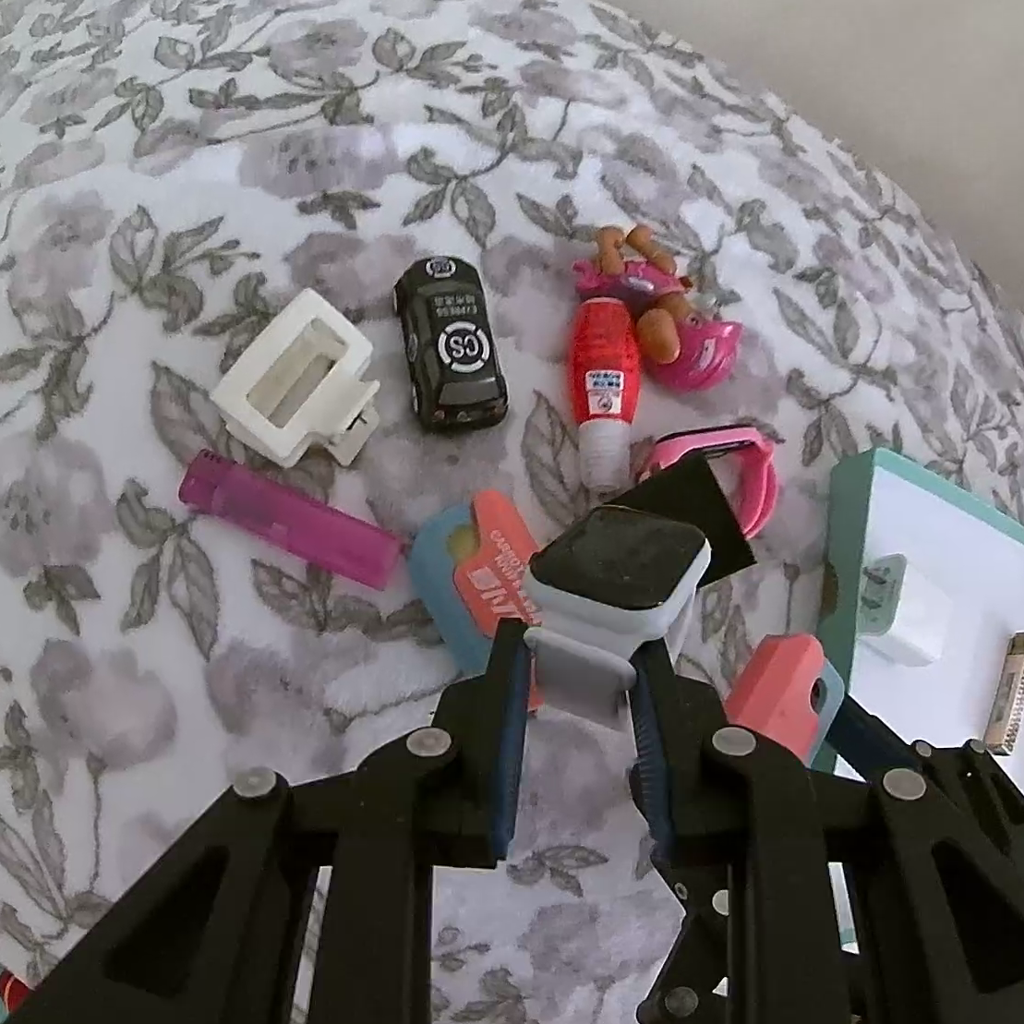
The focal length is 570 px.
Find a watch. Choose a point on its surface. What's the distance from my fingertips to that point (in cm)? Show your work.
Where the fingertips would meet: pixel (571, 638), depth ~ 13.1 cm
Watch: pixel (612, 587), depth ~ 11.1 cm
Forward = object depth - fingertip depth = 11.1 - 13.1 = -2.0 cm
Right of the fingertips ~ 0.8 cm
Down from the fingertips ~ -1.6 cm
Total distance = sqrt(forward**2 + right**2 + down**2) = sqrt((-2.0)**2 + 0.8**2 + (-1.6)**2) = 2.7 cm
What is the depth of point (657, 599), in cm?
10.8
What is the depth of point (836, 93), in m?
0.353
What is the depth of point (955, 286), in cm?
35.7
